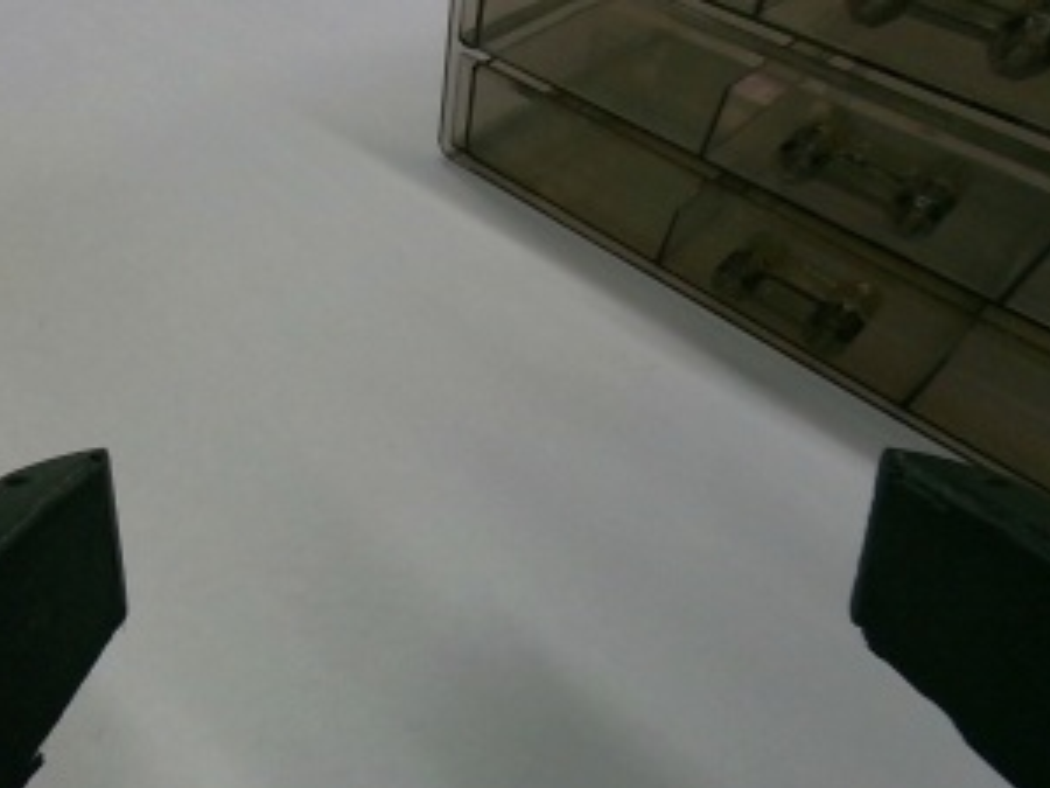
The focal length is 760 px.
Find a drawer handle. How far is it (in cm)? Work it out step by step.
Location: (820, 152)
Endpoints: (788, 137), (948, 216)
Size in pixels = √((948 − 788)² + (216 − 137)²) = 178 px
Physical size ≈ 3.5 cm
Depth = focal length × physical size ÷ size in pixels = 760 × 3.5 ÷ 178 = 14.9 cm
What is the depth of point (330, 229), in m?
0.223
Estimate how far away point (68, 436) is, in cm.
17.5
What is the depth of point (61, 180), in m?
0.233
